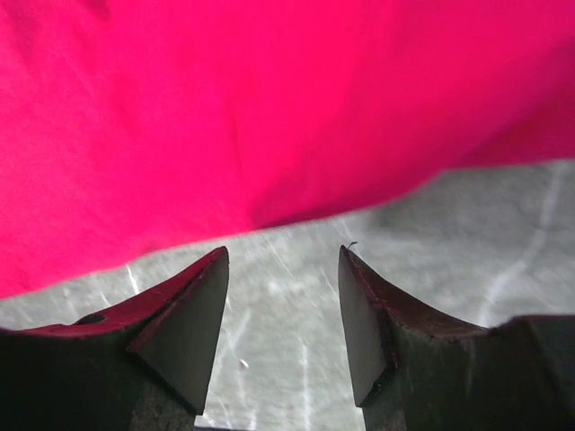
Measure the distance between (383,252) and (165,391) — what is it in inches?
4.49

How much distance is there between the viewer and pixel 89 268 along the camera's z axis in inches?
10.18

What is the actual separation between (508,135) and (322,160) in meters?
0.070

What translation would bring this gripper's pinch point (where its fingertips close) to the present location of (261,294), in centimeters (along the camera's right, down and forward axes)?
(-1.4, 2.9, 5.8)

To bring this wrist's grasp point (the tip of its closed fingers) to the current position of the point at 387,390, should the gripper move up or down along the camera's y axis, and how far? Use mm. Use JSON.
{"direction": "down", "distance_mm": 17}

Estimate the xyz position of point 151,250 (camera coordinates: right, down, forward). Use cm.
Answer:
(-9.2, 2.3, 22.4)

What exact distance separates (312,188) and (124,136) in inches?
4.29

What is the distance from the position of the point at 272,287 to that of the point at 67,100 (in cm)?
15.4

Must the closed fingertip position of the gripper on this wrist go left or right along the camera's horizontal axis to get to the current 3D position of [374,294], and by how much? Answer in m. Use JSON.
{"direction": "right", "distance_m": 0.026}

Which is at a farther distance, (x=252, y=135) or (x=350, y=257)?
(x=252, y=135)

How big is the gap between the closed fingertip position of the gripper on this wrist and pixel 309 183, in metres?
0.036

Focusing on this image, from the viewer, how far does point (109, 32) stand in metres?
0.163

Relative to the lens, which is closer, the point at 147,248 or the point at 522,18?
the point at 522,18

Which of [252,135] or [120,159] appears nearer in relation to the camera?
[252,135]

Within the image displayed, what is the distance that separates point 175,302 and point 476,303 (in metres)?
0.136

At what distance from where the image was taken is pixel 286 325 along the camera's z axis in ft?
0.694

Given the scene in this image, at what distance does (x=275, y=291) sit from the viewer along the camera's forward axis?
0.202 metres

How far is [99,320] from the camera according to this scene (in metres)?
0.075

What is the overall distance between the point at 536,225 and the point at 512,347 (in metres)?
0.126

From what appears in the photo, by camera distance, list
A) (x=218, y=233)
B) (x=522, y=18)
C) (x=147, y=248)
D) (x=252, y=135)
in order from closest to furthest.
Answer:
1. (x=522, y=18)
2. (x=252, y=135)
3. (x=218, y=233)
4. (x=147, y=248)

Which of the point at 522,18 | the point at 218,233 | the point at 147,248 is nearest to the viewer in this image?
the point at 522,18

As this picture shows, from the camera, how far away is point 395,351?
65mm

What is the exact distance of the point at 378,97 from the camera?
133 millimetres

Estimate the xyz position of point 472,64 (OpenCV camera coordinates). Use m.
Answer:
(0.060, -0.051, 0.118)

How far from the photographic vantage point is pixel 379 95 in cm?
13.3

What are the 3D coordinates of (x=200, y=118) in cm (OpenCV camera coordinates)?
(-4.5, -4.5, 16.7)

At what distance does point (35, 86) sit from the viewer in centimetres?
19.7
